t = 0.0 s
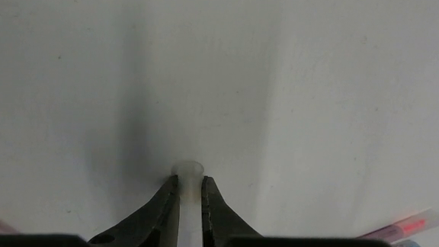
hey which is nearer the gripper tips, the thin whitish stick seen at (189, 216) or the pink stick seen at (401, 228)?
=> thin whitish stick
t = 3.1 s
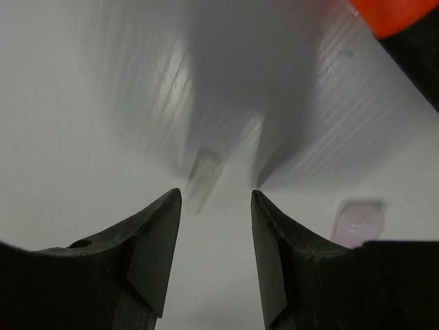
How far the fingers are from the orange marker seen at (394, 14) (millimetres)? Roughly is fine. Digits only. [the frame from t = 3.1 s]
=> 110
